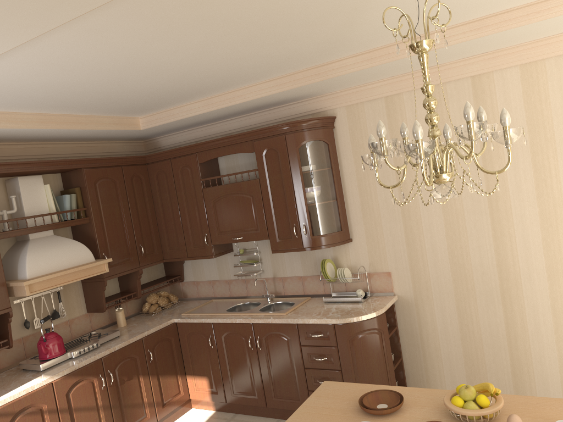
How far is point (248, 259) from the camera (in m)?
4.401
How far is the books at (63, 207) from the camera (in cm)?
397.0
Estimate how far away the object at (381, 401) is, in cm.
221.7
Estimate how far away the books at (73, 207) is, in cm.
400.9
